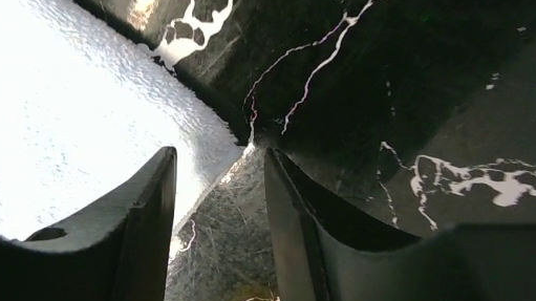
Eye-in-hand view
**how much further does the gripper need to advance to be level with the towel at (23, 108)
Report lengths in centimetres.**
~3.5 centimetres

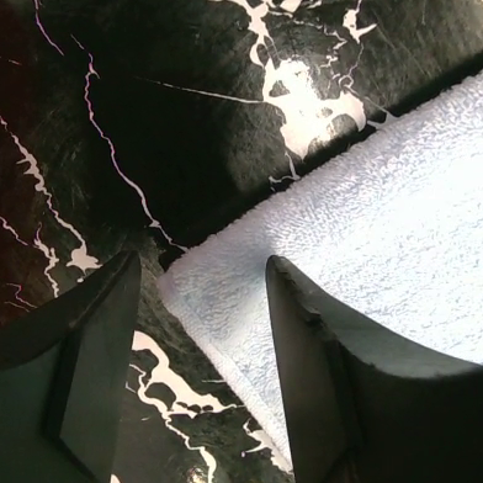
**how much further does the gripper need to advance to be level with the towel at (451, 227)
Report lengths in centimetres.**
~1.8 centimetres

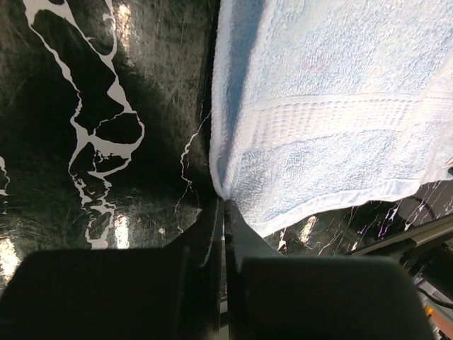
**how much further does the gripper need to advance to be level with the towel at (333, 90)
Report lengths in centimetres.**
~4.5 centimetres

